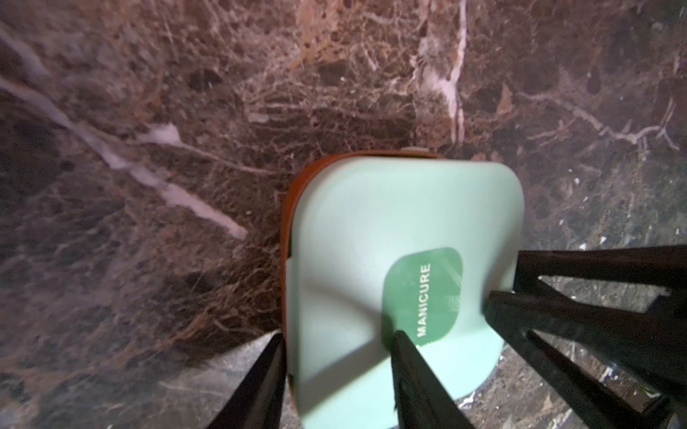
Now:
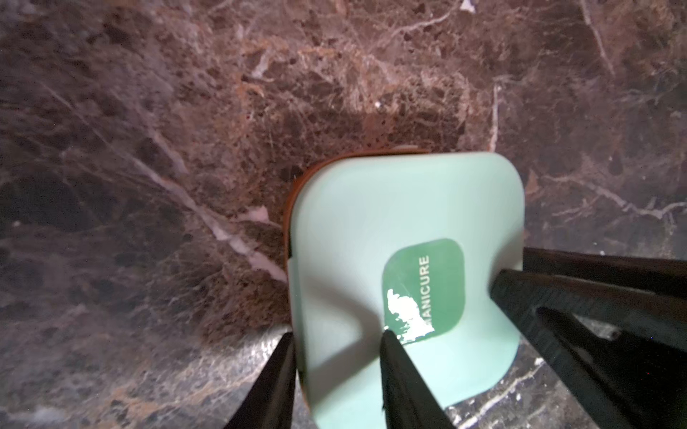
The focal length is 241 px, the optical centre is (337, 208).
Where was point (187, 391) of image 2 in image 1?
[103, 355]
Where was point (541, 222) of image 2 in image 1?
[516, 147]
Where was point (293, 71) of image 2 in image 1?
out of view
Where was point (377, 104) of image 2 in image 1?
out of view
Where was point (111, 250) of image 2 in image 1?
out of view
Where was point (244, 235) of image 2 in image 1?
[149, 162]
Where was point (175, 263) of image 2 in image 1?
[54, 200]
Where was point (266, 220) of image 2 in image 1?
[178, 142]
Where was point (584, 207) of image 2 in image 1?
[560, 130]
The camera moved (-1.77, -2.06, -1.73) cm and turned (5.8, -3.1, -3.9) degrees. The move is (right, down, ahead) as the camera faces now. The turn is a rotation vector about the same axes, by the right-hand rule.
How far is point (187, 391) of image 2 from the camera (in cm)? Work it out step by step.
Match in image 1: (103, 355)
Lens distortion: small, but non-square pixels can throw off triangulation
Depth by eye ≈ 10.1 cm
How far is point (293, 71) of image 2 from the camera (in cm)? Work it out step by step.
Match in image 1: out of view, so can't triangulate
Depth by eye ≈ 10.1 cm
